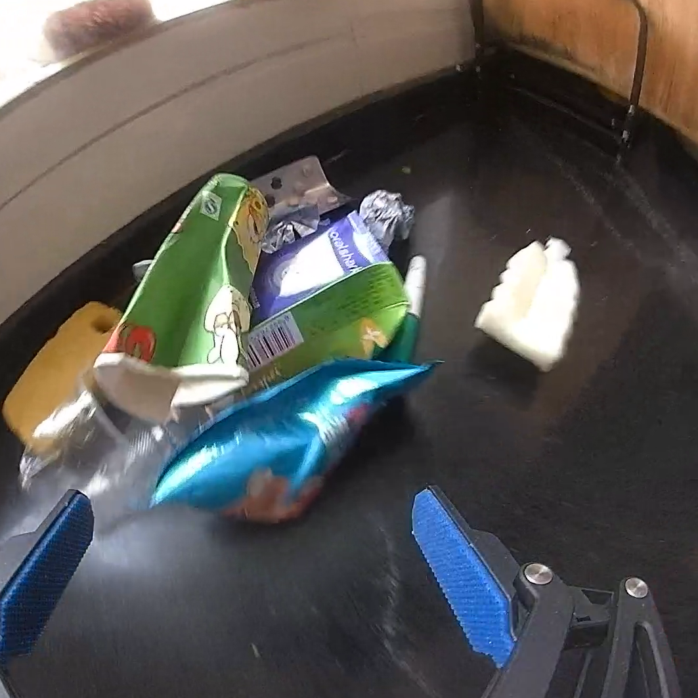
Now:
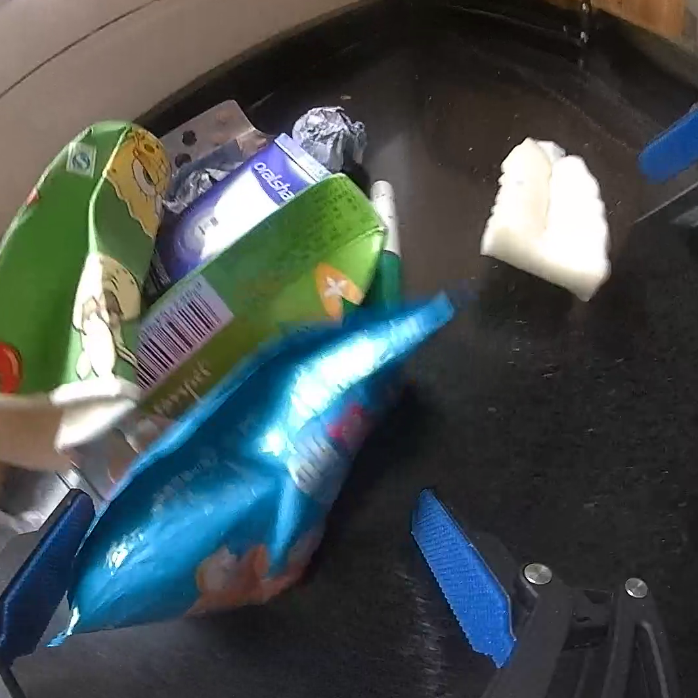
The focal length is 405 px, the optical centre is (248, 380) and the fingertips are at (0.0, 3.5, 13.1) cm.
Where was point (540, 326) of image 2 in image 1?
[506, 383]
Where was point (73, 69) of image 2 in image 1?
[197, 104]
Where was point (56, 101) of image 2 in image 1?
[180, 128]
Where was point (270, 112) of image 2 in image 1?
[345, 166]
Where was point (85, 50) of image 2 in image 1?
[209, 90]
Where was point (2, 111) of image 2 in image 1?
[138, 128]
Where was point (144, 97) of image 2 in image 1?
[250, 137]
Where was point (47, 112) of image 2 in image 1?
[173, 135]
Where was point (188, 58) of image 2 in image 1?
[289, 110]
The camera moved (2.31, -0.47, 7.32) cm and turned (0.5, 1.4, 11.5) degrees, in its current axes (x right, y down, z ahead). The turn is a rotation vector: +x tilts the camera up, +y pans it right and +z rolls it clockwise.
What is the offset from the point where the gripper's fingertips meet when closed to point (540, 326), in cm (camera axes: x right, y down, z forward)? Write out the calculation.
Same point in image 1: (506, 383)
Lens distortion: too large to triangulate
Depth: about 14.6 cm
Right of the camera: about 13.1 cm
Down from the camera: about -2.4 cm
Offset = (right, down, depth) - fingertips = (13.1, -2.4, 14.6) - (0.0, 3.5, 13.1) = (13.1, -5.9, 1.5) cm
Would closing now pinch that exact spot? no
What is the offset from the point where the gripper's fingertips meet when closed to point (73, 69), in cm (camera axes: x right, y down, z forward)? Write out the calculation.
Same point in image 1: (197, 104)
Lens distortion: too large to triangulate
Depth: about 16.0 cm
Right of the camera: about -9.8 cm
Down from the camera: about -17.4 cm
Offset = (right, down, depth) - fingertips = (-9.8, -17.4, 16.0) - (0.0, 3.5, 13.1) = (-9.8, -20.9, 2.9) cm
Would closing now pinch that exact spot? no
